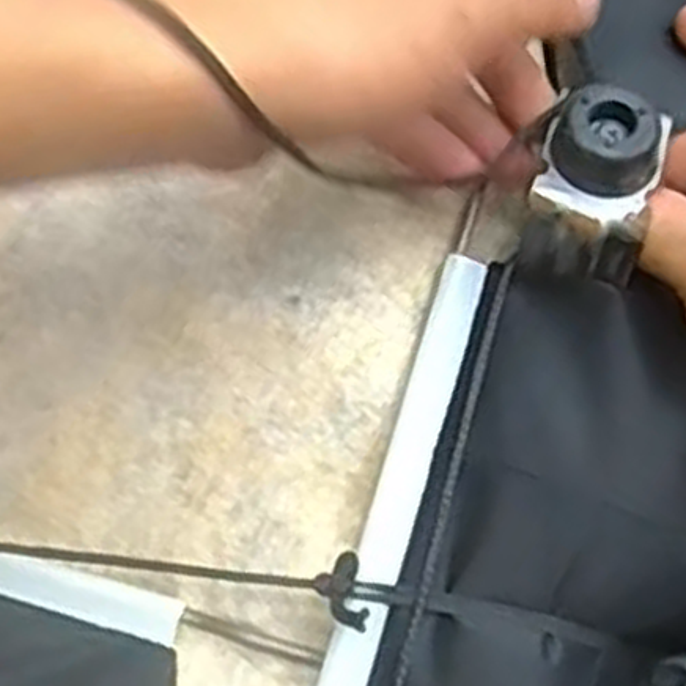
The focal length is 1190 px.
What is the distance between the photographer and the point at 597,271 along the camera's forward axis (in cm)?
34.2

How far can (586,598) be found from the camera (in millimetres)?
332

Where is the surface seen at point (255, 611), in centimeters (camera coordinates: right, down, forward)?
(-2.6, 8.2, 38.1)

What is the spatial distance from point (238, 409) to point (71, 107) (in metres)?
0.139

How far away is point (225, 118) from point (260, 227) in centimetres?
9.8

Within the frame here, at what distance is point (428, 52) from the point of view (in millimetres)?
269

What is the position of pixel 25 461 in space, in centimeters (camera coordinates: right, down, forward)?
(-9.9, 3.6, 39.1)

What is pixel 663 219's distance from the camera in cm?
32.4

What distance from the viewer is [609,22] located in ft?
1.270

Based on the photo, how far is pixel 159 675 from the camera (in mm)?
368

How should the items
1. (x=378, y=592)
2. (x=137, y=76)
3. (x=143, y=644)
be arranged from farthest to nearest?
(x=143, y=644)
(x=378, y=592)
(x=137, y=76)

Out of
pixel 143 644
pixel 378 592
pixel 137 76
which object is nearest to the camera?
pixel 137 76

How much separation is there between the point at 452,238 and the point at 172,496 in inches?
4.68

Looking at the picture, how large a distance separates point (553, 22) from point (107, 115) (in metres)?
0.113

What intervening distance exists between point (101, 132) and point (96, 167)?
17 mm

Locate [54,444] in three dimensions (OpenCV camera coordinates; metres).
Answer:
(-0.089, 0.031, 0.387)

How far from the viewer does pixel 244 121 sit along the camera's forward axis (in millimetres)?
271

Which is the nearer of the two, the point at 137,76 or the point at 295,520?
the point at 137,76

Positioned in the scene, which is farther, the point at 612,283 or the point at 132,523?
the point at 132,523

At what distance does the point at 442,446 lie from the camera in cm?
34.9

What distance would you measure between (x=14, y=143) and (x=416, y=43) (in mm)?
90

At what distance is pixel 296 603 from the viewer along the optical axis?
1.234ft
